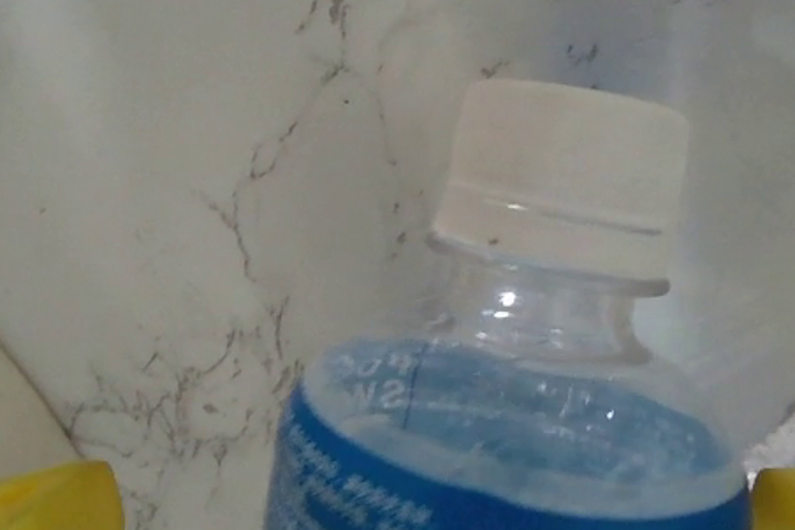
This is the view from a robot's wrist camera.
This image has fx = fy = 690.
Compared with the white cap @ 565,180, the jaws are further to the left in the image.
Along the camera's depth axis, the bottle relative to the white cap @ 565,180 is closer.
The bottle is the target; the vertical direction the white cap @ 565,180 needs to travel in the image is down.
